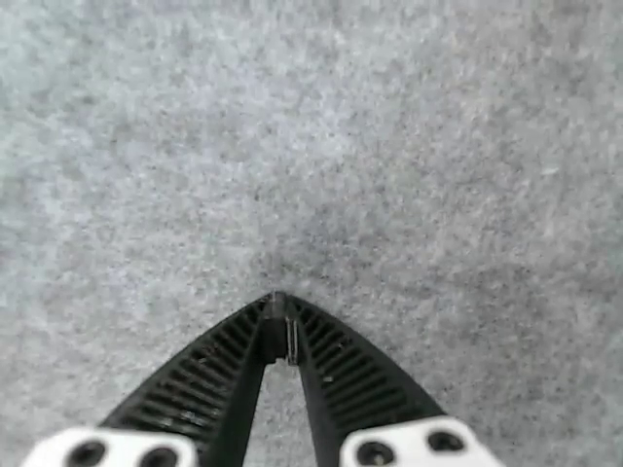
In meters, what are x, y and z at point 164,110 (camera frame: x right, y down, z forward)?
(-0.034, -0.030, 0.112)

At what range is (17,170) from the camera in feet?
0.371

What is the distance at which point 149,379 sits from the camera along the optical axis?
0.091 meters

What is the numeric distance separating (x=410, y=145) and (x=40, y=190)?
0.314 ft

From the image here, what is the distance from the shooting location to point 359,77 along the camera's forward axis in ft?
0.367

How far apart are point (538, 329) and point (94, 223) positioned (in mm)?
124

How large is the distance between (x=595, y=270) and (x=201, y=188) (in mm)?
109

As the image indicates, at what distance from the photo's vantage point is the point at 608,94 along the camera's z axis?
0.375 feet

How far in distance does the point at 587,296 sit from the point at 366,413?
0.080 metres

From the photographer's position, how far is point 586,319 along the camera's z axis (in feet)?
0.409

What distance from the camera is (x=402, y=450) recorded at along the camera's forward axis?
0.233 ft

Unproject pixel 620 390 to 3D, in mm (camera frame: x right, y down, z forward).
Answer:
(93, 47, 129)

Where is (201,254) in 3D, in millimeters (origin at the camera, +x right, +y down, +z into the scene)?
(-27, 7, 118)

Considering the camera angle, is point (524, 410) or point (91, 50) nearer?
point (91, 50)

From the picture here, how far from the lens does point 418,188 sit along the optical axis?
0.384 feet

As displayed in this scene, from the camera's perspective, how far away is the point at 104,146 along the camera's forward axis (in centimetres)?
11.3

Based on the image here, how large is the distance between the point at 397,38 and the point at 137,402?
0.101m

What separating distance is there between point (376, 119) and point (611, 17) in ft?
0.213

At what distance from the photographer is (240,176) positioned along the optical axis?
4.53 inches
